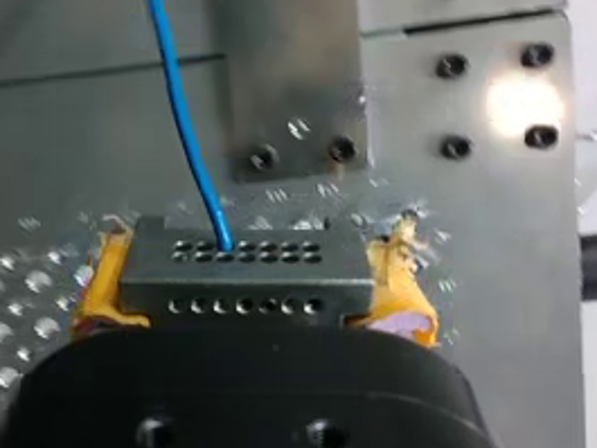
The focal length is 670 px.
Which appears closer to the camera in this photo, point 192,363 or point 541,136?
point 192,363

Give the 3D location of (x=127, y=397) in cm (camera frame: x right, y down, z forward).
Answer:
(-2.0, 2.0, 7.6)

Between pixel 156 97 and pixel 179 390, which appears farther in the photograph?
pixel 156 97

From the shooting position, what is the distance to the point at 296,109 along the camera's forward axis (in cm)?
25.4

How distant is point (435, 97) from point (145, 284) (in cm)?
17.4

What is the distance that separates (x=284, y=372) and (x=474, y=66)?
0.202 meters

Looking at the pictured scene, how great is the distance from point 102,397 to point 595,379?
289 millimetres

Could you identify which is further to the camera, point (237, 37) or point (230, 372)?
point (237, 37)

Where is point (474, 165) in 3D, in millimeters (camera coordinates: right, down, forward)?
(66, -22, 263)

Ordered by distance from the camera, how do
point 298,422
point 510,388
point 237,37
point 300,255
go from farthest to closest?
point 510,388 → point 237,37 → point 300,255 → point 298,422

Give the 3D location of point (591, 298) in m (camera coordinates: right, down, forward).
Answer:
(0.127, 0.032, 0.306)

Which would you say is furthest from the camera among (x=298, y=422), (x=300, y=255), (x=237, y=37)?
(x=237, y=37)

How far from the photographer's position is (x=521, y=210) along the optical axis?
0.266m

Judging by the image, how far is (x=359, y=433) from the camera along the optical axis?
7.3cm

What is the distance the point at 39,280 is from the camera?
27.0 centimetres

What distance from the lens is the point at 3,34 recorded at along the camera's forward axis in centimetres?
25.2

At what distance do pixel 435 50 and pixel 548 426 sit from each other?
15.6cm

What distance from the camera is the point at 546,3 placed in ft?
0.830

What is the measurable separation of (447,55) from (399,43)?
18 millimetres

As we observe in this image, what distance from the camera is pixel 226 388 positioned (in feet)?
0.257

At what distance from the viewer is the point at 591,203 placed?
0.281m

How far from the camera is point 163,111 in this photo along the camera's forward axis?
25.8 centimetres

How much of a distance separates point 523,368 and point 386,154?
4.01 inches
